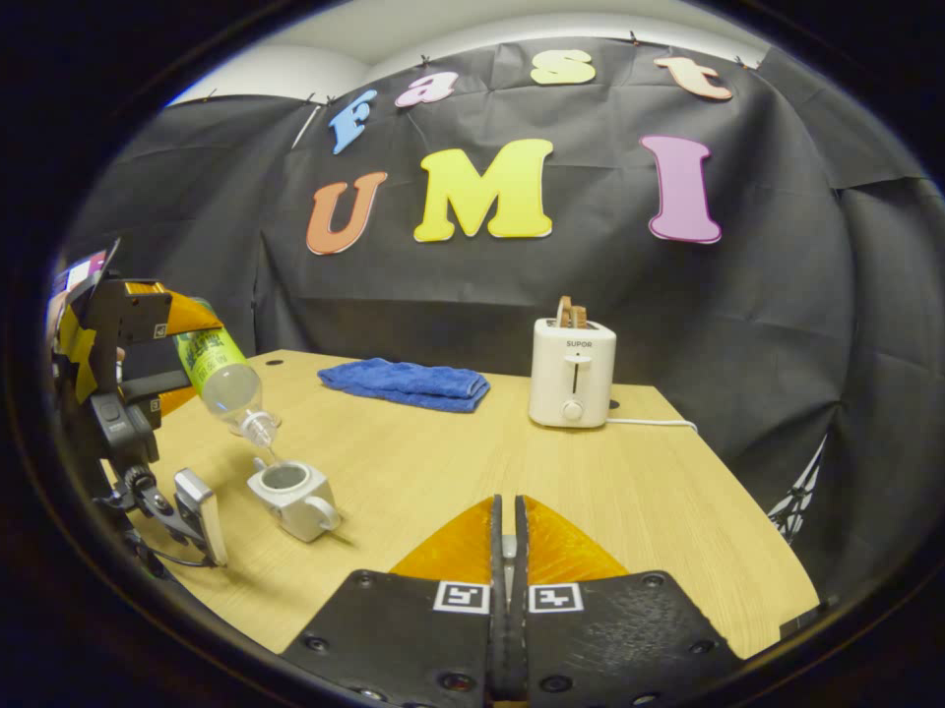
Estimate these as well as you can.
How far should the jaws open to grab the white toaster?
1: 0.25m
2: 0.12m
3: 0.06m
2
